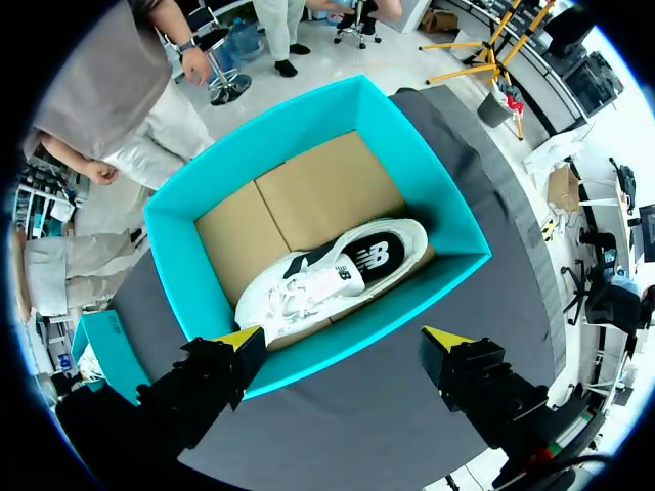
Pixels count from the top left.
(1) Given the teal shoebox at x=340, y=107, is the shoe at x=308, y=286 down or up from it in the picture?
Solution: down
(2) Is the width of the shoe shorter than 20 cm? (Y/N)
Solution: Y
